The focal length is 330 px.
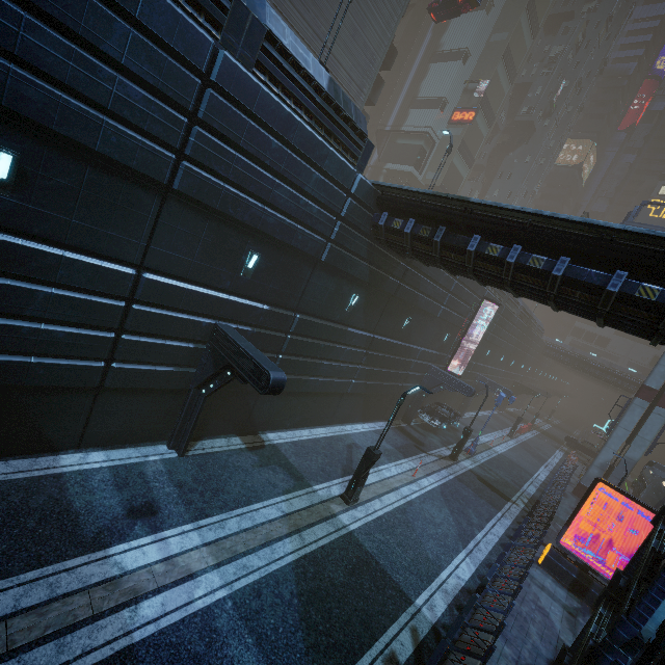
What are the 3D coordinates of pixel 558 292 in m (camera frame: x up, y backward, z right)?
(1.19, -9.92, 6.74)

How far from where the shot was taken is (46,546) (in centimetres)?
741

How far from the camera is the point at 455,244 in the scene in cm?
1164

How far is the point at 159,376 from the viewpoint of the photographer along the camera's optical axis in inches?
422

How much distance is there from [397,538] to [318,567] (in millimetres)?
4082

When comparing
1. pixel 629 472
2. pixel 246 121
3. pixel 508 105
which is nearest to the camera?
pixel 246 121

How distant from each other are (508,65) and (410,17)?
16178 mm

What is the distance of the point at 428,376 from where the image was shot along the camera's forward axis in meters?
24.8

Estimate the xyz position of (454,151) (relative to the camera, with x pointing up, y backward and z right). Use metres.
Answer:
(23.70, -43.47, 15.96)

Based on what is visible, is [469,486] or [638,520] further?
[638,520]

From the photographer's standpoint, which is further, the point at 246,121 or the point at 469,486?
the point at 469,486

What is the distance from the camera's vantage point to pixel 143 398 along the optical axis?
10.9m

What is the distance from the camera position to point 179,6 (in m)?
7.64

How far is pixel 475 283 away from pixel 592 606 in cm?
1823

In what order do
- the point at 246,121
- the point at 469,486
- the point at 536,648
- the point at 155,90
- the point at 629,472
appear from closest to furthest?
the point at 155,90 → the point at 246,121 → the point at 536,648 → the point at 469,486 → the point at 629,472

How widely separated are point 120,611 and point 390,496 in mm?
11058

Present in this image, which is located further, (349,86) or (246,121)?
(349,86)

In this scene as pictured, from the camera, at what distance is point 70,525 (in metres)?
8.03

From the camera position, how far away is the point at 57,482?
351 inches

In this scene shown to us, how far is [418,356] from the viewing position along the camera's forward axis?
23.0 m

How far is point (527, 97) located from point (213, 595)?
71023 mm

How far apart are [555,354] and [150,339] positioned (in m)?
57.3

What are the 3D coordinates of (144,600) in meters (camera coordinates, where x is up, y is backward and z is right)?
(-5.86, -7.28, -4.11)
